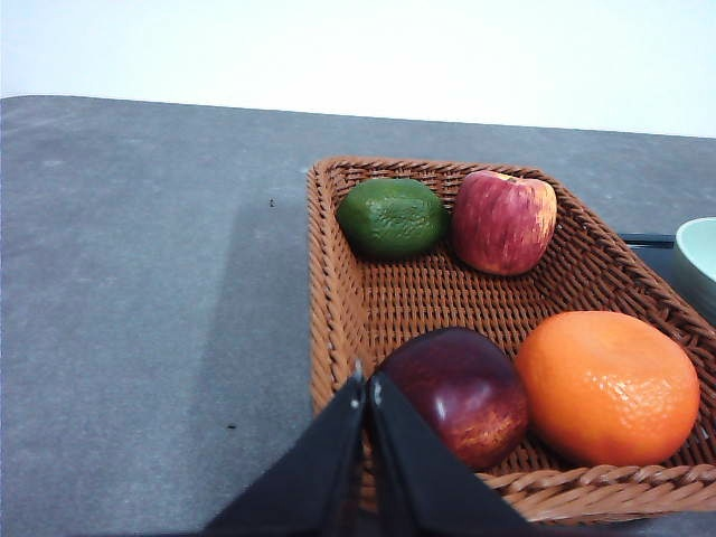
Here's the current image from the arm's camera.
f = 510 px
### Any basket in view? True or false?
true

### Which is closer to where the photo was taken from, point (203, 102) or point (505, 337)? Reply in plain English.
The nearer to the camera, of point (203, 102) and point (505, 337), is point (505, 337).

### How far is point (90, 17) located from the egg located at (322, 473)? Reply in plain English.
I don't see any egg in this image.

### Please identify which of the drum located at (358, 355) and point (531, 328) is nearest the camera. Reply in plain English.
I don't see any drum in this image.

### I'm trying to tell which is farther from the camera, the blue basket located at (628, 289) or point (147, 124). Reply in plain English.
There isn't a blue basket in this view.

